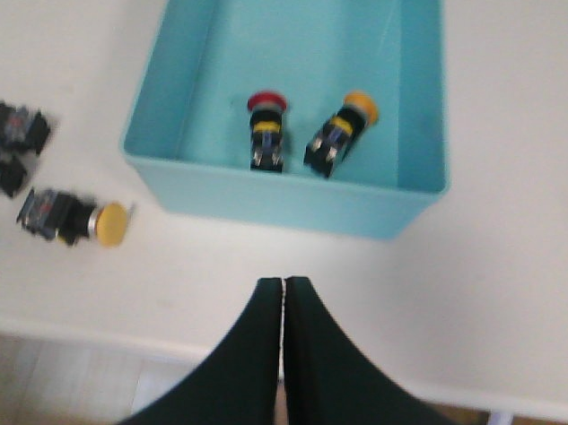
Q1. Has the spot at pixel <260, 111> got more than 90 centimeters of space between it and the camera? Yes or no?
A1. no

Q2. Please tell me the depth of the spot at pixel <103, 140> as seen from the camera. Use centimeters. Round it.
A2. approx. 44 centimeters

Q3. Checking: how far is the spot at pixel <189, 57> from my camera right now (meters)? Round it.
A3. approx. 0.45 meters

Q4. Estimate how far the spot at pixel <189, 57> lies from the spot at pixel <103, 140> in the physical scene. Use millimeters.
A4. approx. 120 millimeters

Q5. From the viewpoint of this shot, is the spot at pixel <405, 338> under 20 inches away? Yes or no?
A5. yes

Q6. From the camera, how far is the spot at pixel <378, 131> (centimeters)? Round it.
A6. approx. 46 centimeters

